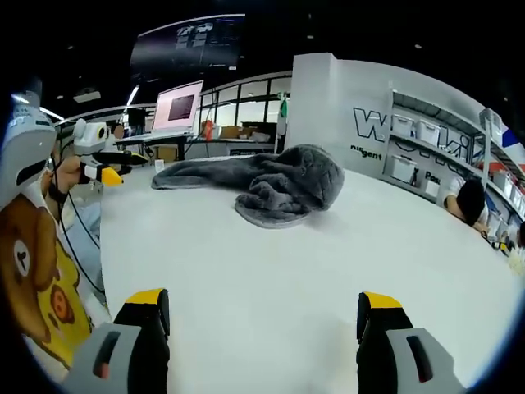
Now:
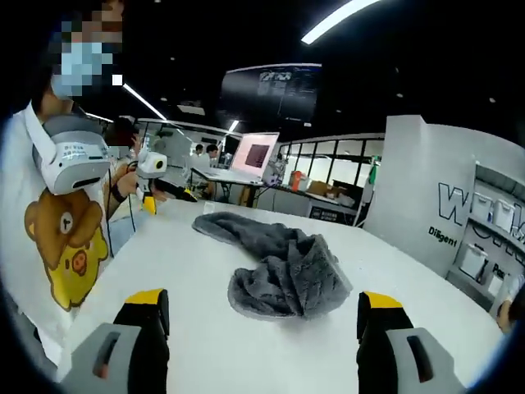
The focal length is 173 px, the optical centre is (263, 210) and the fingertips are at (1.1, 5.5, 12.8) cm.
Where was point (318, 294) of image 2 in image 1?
[329, 182]
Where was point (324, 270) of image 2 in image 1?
[326, 162]
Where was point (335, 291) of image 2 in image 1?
[339, 177]
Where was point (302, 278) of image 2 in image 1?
[310, 175]
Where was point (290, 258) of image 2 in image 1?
[282, 169]
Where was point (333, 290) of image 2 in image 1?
[338, 176]
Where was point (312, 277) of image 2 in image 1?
[318, 170]
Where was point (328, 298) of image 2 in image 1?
[336, 183]
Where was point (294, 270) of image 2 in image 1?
[300, 172]
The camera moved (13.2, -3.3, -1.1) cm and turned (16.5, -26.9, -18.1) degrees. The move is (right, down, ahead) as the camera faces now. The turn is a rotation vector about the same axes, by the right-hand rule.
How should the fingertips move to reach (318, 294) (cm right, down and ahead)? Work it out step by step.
Match in image 1: (329, 182)
Lens distortion: noticeable, but triangulation still works here
With the camera's turn undone = (329, 182) rotated by (-16.5, 26.9, 18.1) degrees = (454, 279)
Shift in x = 454 - 318 = 136 px
Pixels from centre = 454 - 263 = 191 px
Depth = (focal length × move right - pixels from centre × move ahead) / shift = (173 × 13.2 - 191 × (-1.1)) / 136 = (2283.6 - (-210.1)) / 136 = 2493.7 / 136 = 18.3 cm
Right of the camera ≈ 6.6 cm
Down from the camera ≈ 10.0 cm
From the fingertips = (right, down, depth) - fingertips = (6.6, 10.0, 18.3) - (1.1, 5.5, 12.8) = (5.5, 4.5, 5.5) cm
If I closed now, would that point be between the fingertips? no
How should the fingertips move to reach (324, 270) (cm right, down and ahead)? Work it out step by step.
Match in image 1: (326, 162)
Lens distortion: small
With the camera's turn undone = (326, 162) rotated by (-16.5, 26.9, 18.1) degrees = (453, 250)
Shift in x = 453 - 324 = 129 px
Pixels from centre = 453 - 263 = 190 px
Depth = (focal length × move right - pixels from centre × move ahead) / shift = (173 × 13.2 - 190 × (-1.1)) / 129 = (2283.6 - (-209)) / 129 = 2492.6 / 129 = 19.3 cm
Right of the camera ≈ 7.4 cm
Down from the camera ≈ 7.3 cm
From the fingertips = (right, down, depth) - fingertips = (7.4, 7.3, 19.3) - (1.1, 5.5, 12.8) = (6.3, 1.8, 6.5) cm
If I closed now, would that point be between the fingertips? no
